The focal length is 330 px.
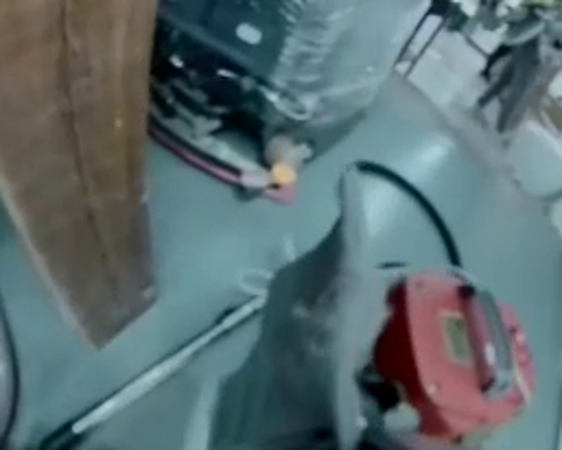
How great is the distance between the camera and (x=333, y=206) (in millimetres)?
1006

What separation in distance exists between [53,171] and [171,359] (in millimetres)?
437

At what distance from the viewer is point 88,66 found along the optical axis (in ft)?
0.783

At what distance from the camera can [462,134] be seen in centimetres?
184.2

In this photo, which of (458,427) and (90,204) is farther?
(90,204)

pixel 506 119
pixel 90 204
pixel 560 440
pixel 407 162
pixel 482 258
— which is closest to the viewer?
pixel 90 204

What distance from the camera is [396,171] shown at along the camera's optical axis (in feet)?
4.121

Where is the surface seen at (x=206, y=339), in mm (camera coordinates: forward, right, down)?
(636, -153, 225)

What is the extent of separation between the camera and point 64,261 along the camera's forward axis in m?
0.363

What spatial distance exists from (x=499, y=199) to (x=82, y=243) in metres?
1.802

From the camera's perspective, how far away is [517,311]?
40.24 inches

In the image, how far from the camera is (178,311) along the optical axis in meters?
0.671

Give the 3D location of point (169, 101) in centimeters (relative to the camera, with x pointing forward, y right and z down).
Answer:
(87.0, -30.0, -32.9)

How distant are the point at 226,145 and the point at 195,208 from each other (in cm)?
18.6

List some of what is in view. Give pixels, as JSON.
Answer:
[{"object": "dust bag", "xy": [305, 335]}]

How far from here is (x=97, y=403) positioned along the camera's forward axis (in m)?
0.516

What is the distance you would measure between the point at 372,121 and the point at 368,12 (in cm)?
81.8

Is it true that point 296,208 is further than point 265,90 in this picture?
Yes
